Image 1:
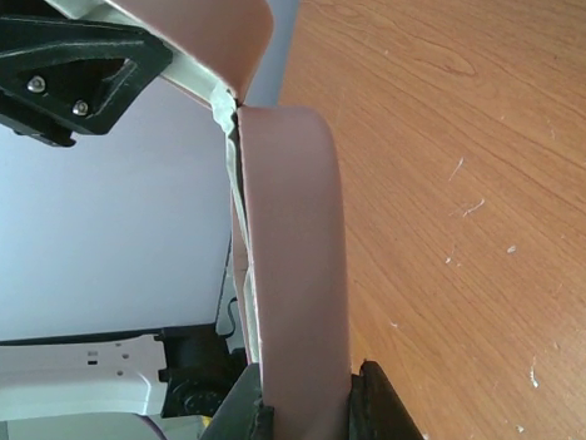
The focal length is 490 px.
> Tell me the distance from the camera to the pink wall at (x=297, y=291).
74 millimeters
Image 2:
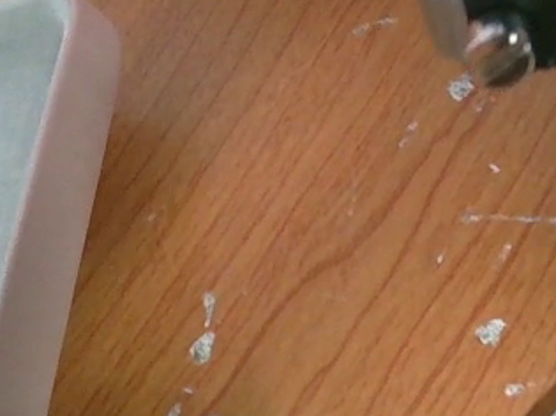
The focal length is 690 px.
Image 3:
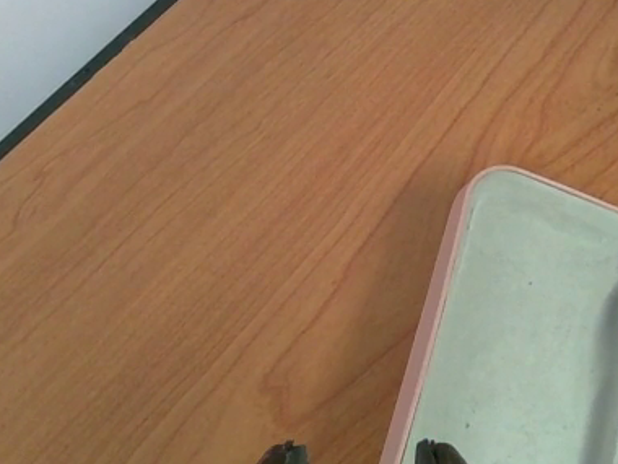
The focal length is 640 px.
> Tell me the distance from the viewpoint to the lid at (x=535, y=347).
192 millimeters
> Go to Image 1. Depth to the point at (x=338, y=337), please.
77 millimeters
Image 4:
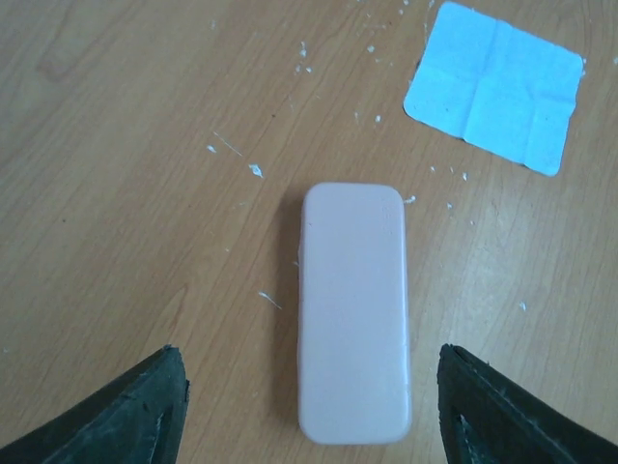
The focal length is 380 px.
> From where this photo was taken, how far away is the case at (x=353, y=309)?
233 millimeters
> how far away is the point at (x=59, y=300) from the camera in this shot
251 millimeters
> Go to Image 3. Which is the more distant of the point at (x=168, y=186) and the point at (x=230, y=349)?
the point at (x=168, y=186)
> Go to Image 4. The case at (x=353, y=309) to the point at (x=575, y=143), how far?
254 millimeters
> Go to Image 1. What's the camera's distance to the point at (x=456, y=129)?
312 millimeters
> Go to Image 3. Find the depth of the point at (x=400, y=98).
265 millimeters
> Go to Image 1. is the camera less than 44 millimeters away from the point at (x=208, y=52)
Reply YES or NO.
NO
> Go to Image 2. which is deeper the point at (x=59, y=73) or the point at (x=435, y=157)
the point at (x=435, y=157)
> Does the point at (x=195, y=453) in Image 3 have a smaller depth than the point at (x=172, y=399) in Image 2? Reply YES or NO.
NO
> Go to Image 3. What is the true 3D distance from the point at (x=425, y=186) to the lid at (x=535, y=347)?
79 millimeters
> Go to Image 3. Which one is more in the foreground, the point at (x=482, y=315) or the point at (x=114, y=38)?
the point at (x=482, y=315)
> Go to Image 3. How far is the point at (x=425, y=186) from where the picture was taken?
245 millimeters
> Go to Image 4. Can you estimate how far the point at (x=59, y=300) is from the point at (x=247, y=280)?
126 millimeters
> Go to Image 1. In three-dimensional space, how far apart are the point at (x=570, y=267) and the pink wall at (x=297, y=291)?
212 millimeters
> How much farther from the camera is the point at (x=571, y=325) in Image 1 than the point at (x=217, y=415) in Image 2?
97 millimeters
